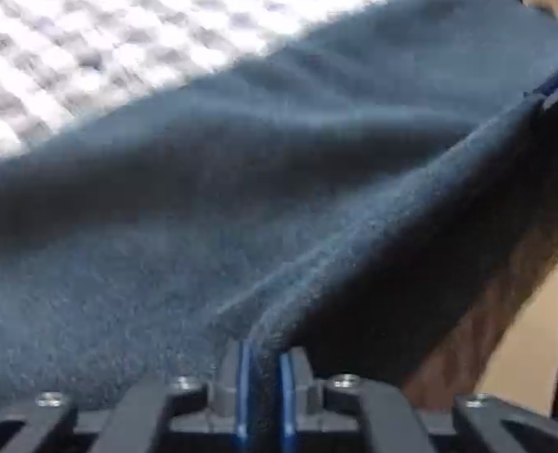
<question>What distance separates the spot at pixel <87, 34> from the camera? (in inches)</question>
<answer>14.6 inches</answer>
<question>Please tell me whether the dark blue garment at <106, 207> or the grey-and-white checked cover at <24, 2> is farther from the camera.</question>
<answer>The grey-and-white checked cover</answer>
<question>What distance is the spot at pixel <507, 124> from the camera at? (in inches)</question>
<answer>8.8 inches</answer>
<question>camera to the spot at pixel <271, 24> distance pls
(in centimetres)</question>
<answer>39.2 centimetres</answer>
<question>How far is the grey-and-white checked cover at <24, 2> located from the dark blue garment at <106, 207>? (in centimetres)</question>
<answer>26.9 centimetres</answer>
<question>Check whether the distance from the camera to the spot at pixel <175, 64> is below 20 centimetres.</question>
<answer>No</answer>
